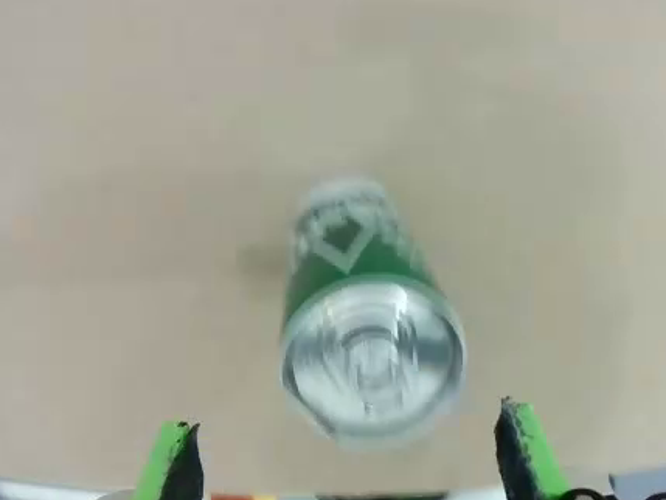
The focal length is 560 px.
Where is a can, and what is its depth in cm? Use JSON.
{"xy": [371, 336], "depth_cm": 15.1}
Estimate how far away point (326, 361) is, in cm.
15.1
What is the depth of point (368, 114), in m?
0.256
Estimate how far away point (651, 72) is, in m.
0.257
